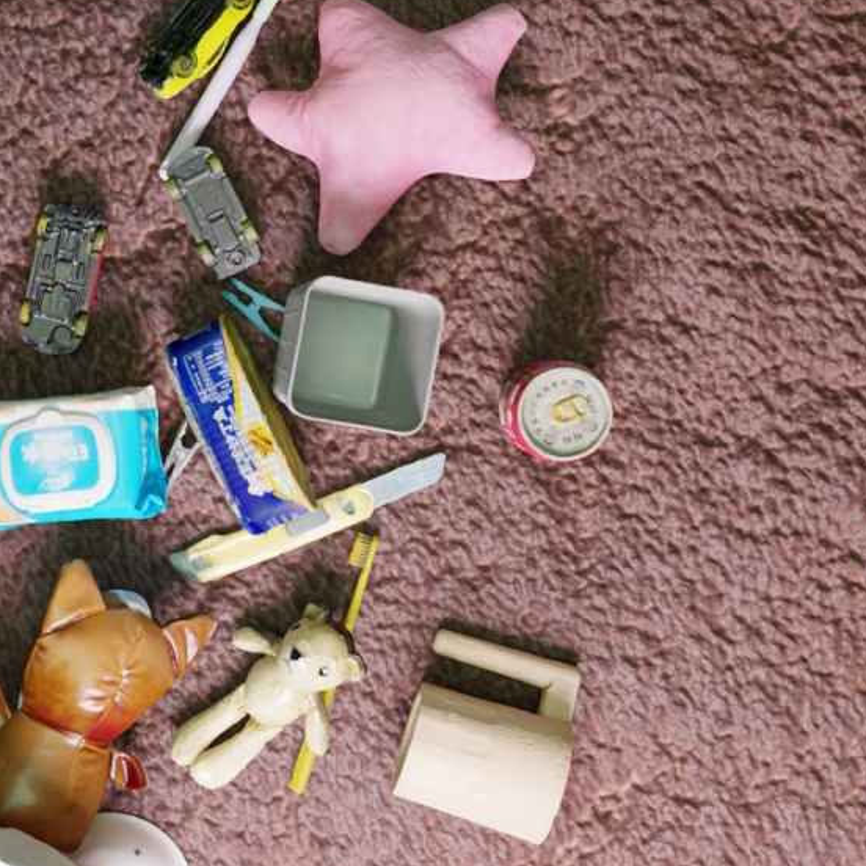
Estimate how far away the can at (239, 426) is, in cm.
98.3
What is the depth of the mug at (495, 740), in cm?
98.3
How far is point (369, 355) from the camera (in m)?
0.904
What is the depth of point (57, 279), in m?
0.993
